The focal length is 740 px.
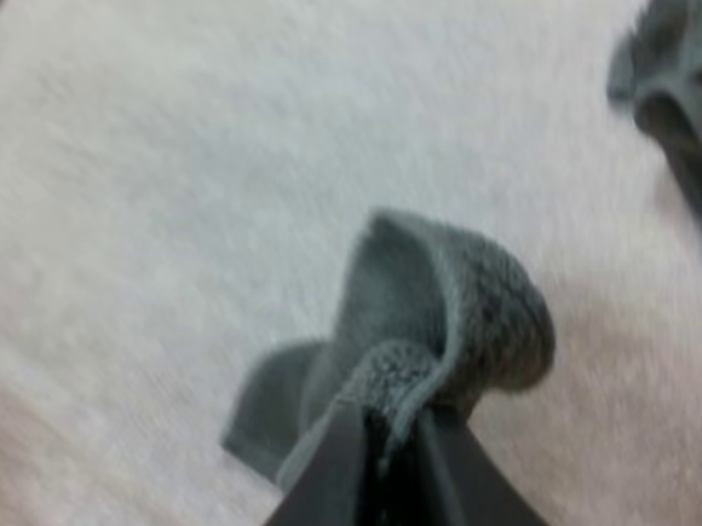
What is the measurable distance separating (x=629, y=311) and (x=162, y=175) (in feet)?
1.040

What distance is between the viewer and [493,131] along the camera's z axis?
17.66 inches

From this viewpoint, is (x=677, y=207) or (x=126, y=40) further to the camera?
(x=126, y=40)

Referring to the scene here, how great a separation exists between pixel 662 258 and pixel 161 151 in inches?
13.18

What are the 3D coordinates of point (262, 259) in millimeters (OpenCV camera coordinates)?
(-56, -2, 467)

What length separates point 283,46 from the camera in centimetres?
52.4

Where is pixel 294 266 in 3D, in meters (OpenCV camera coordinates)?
(-0.035, 0.002, 0.458)

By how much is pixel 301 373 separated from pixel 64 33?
36.1cm

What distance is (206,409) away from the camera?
1.441 feet

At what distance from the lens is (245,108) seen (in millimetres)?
516

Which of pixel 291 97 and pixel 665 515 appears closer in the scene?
pixel 665 515

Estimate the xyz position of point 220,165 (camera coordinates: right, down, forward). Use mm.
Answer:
(-88, -67, 504)

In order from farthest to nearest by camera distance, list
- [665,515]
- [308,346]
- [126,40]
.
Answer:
[126,40] → [308,346] → [665,515]

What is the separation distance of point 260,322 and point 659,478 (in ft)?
0.771

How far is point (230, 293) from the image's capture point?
465 mm

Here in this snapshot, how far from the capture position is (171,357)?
1.509 feet

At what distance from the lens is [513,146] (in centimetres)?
44.0

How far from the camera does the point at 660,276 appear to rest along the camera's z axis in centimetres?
38.7

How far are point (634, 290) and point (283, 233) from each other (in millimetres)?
211

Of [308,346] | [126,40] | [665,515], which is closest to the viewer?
[665,515]

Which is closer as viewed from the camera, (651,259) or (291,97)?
(651,259)

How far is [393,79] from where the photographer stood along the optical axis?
485 millimetres

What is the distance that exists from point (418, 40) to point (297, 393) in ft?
0.799
